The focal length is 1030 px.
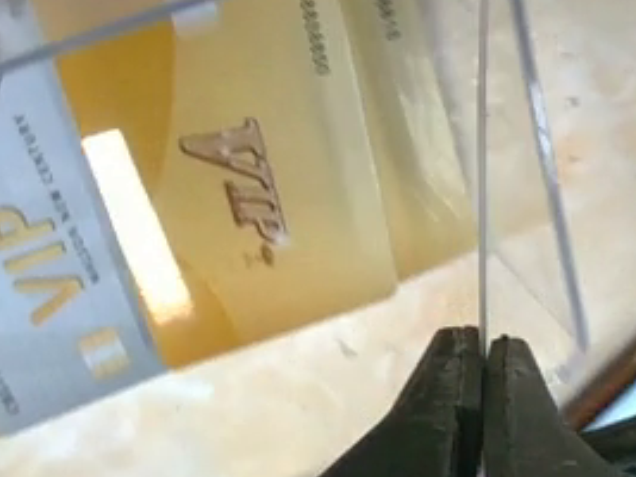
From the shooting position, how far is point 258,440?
26.5 cm

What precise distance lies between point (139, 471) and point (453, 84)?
12.0cm

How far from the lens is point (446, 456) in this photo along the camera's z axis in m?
0.096

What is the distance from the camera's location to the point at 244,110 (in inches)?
8.20

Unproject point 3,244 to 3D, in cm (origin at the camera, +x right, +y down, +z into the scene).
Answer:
(-6.0, 0.1, 21.4)

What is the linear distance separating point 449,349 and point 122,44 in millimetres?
97

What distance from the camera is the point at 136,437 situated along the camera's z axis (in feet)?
0.837

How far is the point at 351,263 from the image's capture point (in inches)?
9.02

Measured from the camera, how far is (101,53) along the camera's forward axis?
0.199 metres

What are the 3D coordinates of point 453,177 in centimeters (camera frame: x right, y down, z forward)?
(3.3, -1.5, 24.6)

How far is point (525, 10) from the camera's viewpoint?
9.10 inches

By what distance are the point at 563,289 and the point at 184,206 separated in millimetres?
107

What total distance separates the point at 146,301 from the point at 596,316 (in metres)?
0.123

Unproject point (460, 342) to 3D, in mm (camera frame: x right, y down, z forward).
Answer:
(20, 14, 140)

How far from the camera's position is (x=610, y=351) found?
282mm

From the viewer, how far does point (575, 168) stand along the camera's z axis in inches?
9.94
